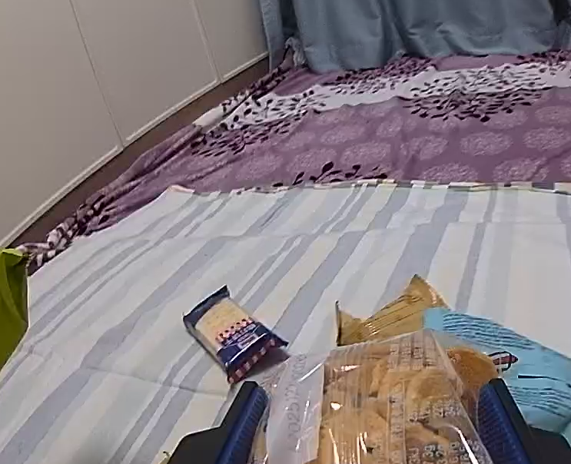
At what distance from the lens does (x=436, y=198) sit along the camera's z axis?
0.663 meters

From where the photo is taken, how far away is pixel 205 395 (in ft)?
1.152

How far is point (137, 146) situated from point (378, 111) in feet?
1.958

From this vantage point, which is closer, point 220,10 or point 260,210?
point 260,210

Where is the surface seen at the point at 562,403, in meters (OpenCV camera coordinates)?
(0.144, 0.091, 0.207)

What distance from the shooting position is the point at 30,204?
0.880 meters

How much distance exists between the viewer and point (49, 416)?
37.6cm

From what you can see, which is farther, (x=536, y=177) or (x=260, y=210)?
(x=260, y=210)

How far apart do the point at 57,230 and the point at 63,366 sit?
526 millimetres

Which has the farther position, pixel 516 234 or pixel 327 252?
pixel 327 252

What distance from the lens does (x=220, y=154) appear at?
112.4cm

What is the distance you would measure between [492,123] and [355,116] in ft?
1.098

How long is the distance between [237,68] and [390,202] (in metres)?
0.982

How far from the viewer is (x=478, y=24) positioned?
1291mm

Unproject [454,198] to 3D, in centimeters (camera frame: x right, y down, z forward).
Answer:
(24.1, -5.0, 64.9)

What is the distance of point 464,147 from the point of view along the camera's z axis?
79.6 centimetres

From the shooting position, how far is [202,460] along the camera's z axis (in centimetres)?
8.6
